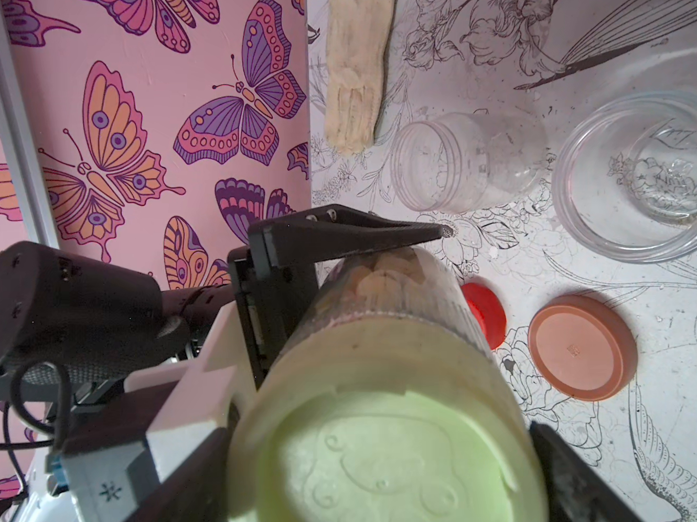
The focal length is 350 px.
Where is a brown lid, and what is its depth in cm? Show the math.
Position in the image: (582, 346)
Opposite edges: (549, 381), (616, 314)
Apparent span = sqrt((616 - 549)**2 + (381 - 314)**2) = 95 px
True span ~ 8.2 cm
Depth = focal length * true span / apparent span = 350 * 8.2 / 95 = 30.2 cm
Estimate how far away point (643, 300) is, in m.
0.27
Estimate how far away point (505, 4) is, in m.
0.32
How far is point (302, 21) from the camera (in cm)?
65.0
